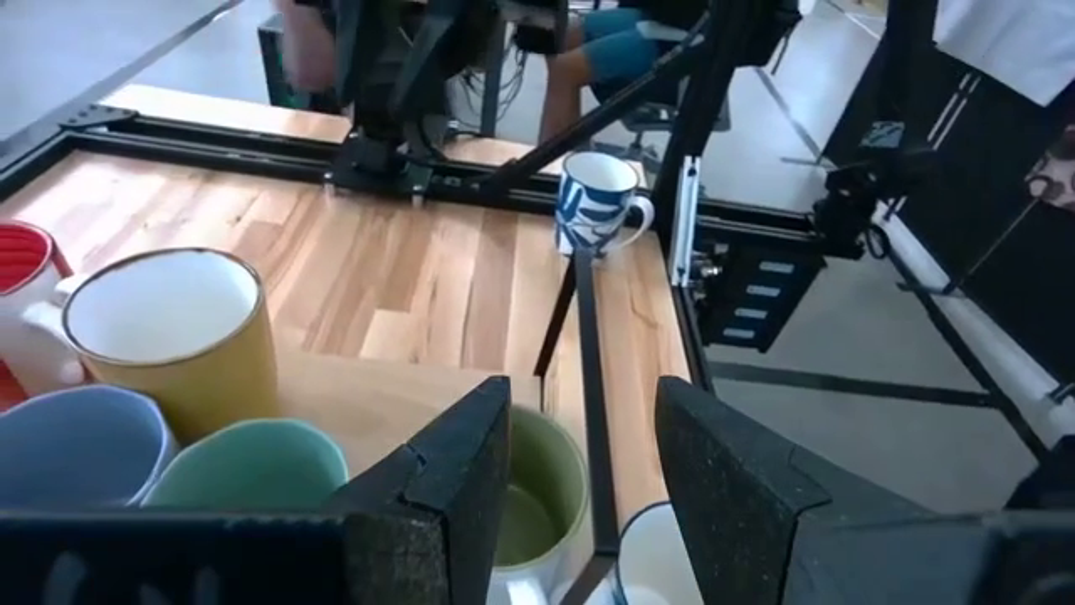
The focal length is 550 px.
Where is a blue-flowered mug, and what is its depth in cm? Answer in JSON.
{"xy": [598, 177], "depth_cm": 58.7}
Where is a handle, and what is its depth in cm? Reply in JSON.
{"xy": [640, 202], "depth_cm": 58.6}
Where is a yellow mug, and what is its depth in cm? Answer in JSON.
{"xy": [162, 320], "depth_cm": 30.8}
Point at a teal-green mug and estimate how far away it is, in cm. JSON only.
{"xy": [266, 464], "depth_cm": 28.9}
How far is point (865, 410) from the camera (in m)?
1.793
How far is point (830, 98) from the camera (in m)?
3.363
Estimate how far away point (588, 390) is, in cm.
27.1
